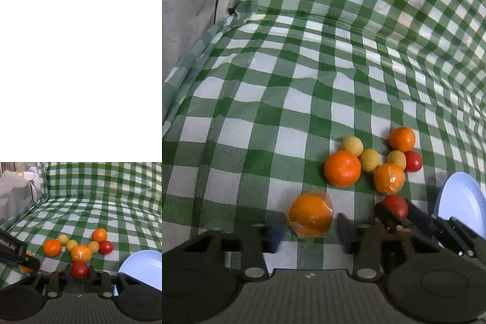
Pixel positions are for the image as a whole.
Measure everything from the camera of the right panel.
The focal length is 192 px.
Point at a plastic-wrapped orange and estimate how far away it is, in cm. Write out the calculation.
Position in the image: (311, 218)
Opposite edges: (304, 193), (315, 238)
Size in pixels = sqrt((315 - 304)^2 + (238 - 193)^2) = 46 px
Real size ≈ 3.8 cm
Depth = focal length * real size / size in pixels = 192 * 3.8 / 46 = 15.9 cm
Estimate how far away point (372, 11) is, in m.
0.287
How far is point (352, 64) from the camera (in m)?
0.289
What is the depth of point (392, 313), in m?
0.039
